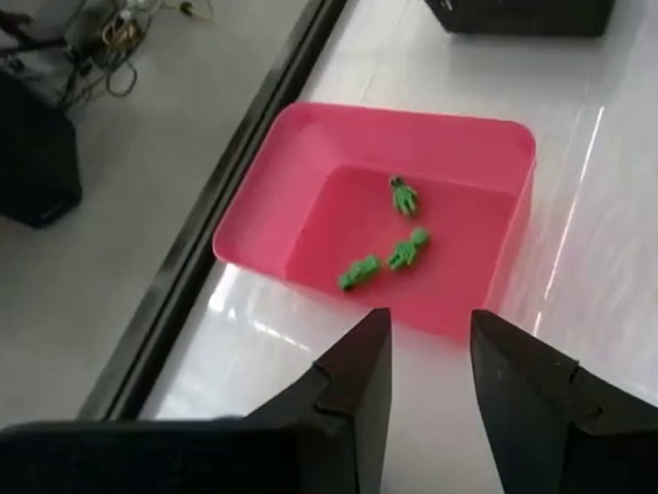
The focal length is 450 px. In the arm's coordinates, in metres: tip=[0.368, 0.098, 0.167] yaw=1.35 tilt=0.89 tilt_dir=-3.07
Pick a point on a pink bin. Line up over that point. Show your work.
Pink bin: pixel (310, 218)
Spot straight below the gripper: (513, 418)
Offset right in the image ≈ -0.136 m
Offset up in the image ≈ 0.155 m
Image right, in the arm's axes = (cos(yaw), sin(yaw)) = (cos(1.35), sin(1.35)) = (0.219, 0.976)
Image up, in the arm's axes = (-sin(yaw), cos(yaw)) = (-0.976, 0.219)
Move = offset right × image right + offset up × image up = -0.136 × (0.219, 0.976) + 0.155 × (-0.976, 0.219) = (-0.181, -0.099) m
Target = tip + move = (0.368, 0.098) + (-0.181, -0.099) = (0.187, -0.001) m
Distance to move = √((-0.181)² + (-0.099)²) = 0.206 m
Lined up before moving (within 0.02 m)? 0.206 ≥ 0.02, so no
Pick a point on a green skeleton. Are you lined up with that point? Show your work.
Green skeleton: pixel (402, 260)
Spot straight below the gripper: (513, 418)
Offset right in the image ≈ -0.057 m
Offset up in the image ≈ 0.101 m
Image right, in the arm's axes = (cos(yaw), sin(yaw)) = (cos(1.35), sin(1.35)) = (0.219, 0.976)
Image up, in the arm's axes = (-sin(yaw), cos(yaw)) = (-0.976, 0.219)
Move = offset right × image right + offset up × image up = -0.057 × (0.219, 0.976) + 0.101 × (-0.976, 0.219) = (-0.111, -0.034) m
Target = tip + move = (0.368, 0.098) + (-0.111, -0.034) = (0.257, 0.064) m
Distance to move = √((-0.111)² + (-0.034)²) = 0.116 m
Lined up (within 0.02 m)? 0.116 ≥ 0.02, so no
